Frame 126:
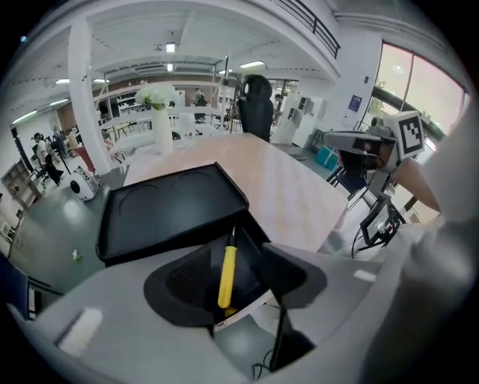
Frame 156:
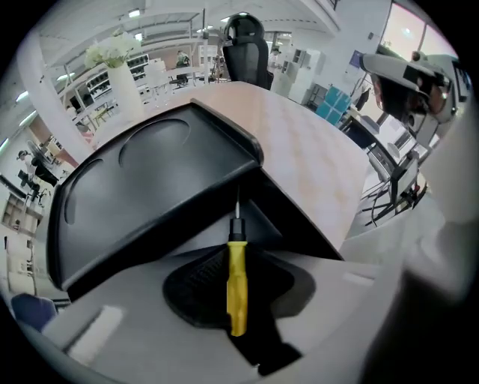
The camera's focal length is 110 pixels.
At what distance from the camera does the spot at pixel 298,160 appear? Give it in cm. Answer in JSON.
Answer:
{"value_cm": 18.6}
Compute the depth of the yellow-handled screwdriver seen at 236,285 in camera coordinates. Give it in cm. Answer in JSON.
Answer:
{"value_cm": 7.8}
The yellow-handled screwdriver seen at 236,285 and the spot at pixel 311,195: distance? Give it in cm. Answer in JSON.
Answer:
{"value_cm": 15.3}
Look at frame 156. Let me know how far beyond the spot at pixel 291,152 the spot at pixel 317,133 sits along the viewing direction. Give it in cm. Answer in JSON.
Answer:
{"value_cm": 5.6}
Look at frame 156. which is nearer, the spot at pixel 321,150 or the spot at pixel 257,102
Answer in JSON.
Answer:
{"value": "spot at pixel 321,150"}
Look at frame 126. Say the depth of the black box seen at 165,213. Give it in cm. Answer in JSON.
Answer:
{"value_cm": 16.3}
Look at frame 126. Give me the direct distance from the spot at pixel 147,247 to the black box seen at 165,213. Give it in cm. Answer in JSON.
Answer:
{"value_cm": 5.8}
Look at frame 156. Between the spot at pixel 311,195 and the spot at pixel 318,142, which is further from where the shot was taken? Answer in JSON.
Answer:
{"value": "spot at pixel 318,142"}
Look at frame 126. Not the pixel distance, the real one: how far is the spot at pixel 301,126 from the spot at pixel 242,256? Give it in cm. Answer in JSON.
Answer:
{"value_cm": 437.2}
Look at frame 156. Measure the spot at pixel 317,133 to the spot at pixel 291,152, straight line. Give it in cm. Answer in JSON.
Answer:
{"value_cm": 15.7}
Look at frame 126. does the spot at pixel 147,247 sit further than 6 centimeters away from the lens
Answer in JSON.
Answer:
{"value": true}
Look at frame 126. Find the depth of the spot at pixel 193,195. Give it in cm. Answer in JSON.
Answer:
{"value_cm": 19.7}
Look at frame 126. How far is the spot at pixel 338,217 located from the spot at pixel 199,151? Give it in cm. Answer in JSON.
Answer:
{"value_cm": 56.1}
